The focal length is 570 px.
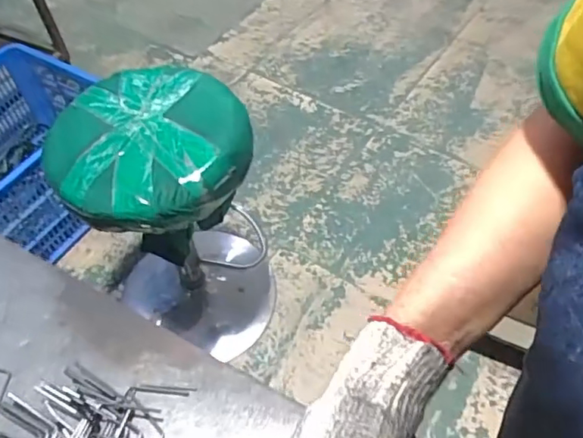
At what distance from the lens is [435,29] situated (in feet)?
6.373

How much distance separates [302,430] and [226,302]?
3.419 feet

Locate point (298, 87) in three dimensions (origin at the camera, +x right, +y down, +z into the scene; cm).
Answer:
(2.2, -40.9, 178.5)

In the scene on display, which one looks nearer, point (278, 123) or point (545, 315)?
point (545, 315)

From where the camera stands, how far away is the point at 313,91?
1769mm

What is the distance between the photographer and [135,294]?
1.414 meters

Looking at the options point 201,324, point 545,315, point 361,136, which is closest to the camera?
point 545,315

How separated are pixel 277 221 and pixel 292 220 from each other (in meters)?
0.040

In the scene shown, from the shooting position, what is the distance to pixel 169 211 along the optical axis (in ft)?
2.846

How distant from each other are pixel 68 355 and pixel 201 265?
77.0 cm

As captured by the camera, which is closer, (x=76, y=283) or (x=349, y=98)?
(x=76, y=283)

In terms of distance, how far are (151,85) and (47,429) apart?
637mm

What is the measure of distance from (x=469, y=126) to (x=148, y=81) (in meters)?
1.009

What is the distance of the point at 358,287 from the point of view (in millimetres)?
1368

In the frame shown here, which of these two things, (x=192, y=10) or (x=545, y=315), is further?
(x=192, y=10)

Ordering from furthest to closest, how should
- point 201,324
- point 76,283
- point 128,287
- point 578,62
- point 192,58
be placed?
1. point 192,58
2. point 128,287
3. point 201,324
4. point 76,283
5. point 578,62

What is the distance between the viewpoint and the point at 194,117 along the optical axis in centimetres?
94.4

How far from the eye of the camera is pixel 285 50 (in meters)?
1.889

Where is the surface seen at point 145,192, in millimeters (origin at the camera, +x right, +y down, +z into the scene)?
(-220, -41, 867)

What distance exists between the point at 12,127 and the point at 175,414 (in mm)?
1428

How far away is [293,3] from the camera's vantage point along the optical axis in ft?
6.536

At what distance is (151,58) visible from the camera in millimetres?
1920

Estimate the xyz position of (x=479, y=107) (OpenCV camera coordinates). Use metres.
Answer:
(0.559, -0.329, 1.702)
